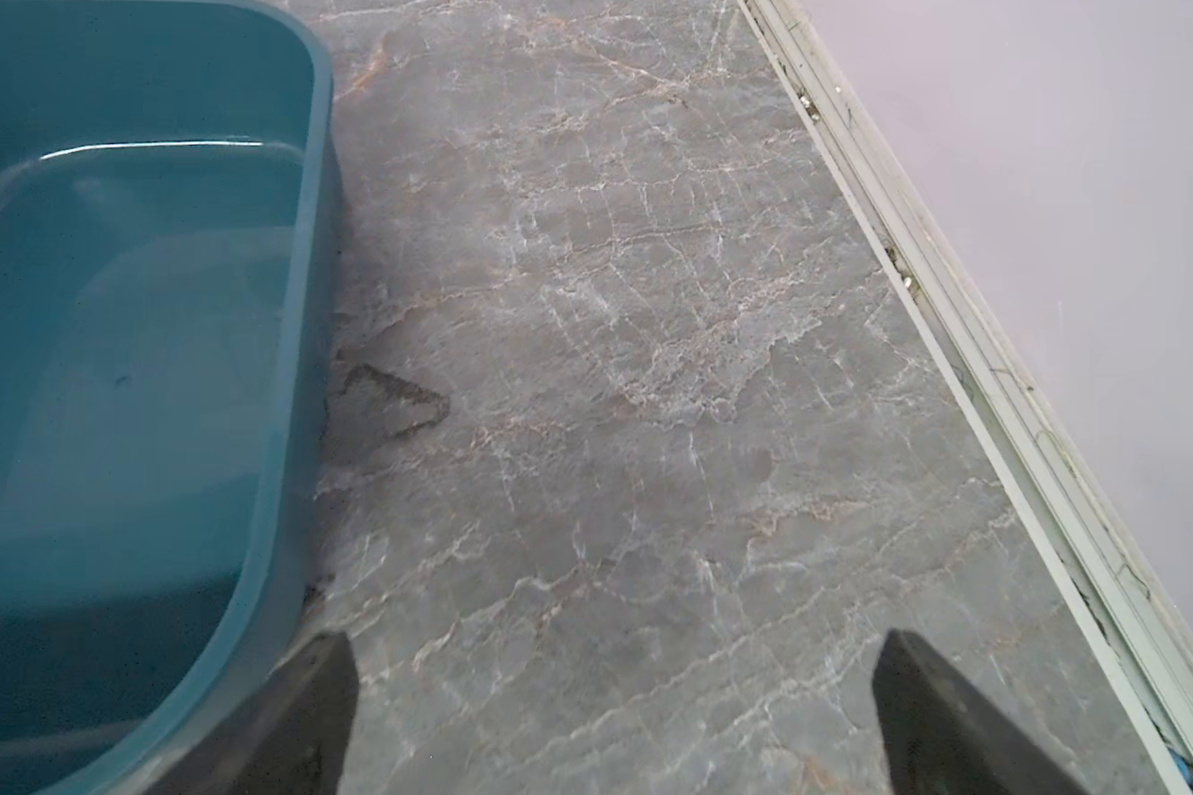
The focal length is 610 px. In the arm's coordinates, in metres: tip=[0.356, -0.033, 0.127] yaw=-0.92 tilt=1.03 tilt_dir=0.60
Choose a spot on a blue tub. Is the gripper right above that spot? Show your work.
Blue tub: pixel (42, 177)
Where the gripper would land: (574, 699)
Gap right in the image ≈ -0.227 m
Gap up in the image ≈ 0.177 m
Image right, in the arm's axes = (cos(yaw), sin(yaw)) = (cos(-0.92), sin(-0.92)) = (0.606, -0.796)
Image up, in the arm's axes = (-sin(yaw), cos(yaw)) = (0.796, 0.606)
Move = gap right · image right + gap up · image up = -0.227 · (0.606, -0.796) + 0.177 · (0.796, 0.606) = (0.003, 0.288) m
Goal = tip + move = (0.356, -0.033) + (0.003, 0.288) = (0.359, 0.255) m
Distance to move = √(0.003² + 0.288²) = 0.288 m
Lined up (within 0.02 m)? 0.288 ≥ 0.02, so no
